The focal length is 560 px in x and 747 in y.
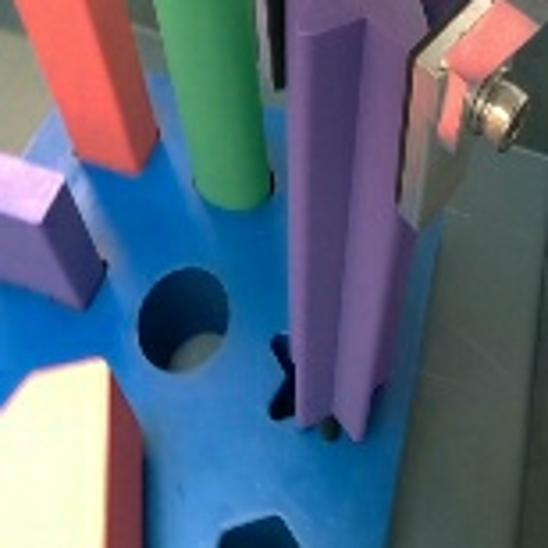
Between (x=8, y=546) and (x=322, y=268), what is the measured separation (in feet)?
0.37

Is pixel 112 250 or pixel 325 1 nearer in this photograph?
pixel 325 1

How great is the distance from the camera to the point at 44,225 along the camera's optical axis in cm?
23.5

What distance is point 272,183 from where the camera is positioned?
0.972ft

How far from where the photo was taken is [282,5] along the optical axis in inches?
5.52

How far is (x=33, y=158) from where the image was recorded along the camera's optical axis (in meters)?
0.32

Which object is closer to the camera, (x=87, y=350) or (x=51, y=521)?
(x=51, y=521)

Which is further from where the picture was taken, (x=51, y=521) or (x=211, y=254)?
(x=211, y=254)

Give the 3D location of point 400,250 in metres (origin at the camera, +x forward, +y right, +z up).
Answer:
(0.151, 0.035, 0.005)

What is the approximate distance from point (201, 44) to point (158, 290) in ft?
0.32

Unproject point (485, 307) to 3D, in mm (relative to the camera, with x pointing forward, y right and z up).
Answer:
(309, 121, -15)

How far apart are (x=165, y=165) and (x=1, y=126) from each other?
0.17m

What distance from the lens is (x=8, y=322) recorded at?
0.28m

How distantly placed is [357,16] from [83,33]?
6.80 inches

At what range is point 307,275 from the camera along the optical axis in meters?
0.17

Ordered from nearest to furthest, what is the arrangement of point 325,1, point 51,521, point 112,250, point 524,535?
1. point 325,1
2. point 51,521
3. point 524,535
4. point 112,250

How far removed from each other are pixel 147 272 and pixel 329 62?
17.9 centimetres

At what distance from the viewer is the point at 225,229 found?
0.942ft

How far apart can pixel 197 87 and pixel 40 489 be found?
0.13m

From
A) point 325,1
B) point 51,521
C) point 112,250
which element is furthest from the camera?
point 112,250

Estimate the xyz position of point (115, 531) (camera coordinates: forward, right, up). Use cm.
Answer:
(18.9, -5.1, -6.2)

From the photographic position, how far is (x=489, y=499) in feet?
0.87

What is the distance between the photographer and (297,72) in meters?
0.12
